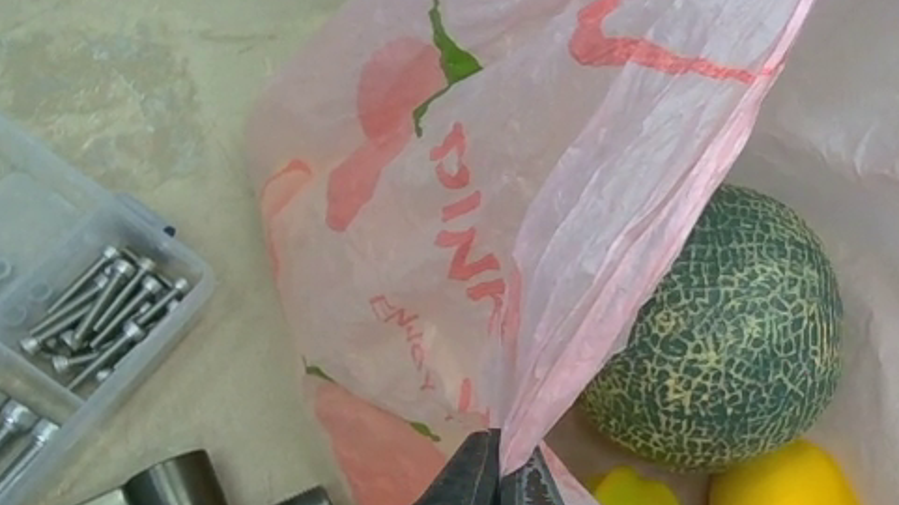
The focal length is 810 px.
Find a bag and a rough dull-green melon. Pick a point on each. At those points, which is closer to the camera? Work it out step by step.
Bag: at (658, 34), depth ≈ 14.4 cm
Rough dull-green melon: at (713, 389), depth ≈ 28.5 cm
Compare the depths: 14.4 < 28.5
Answer: bag
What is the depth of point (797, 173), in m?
0.296
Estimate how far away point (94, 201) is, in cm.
30.3
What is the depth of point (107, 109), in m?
0.347
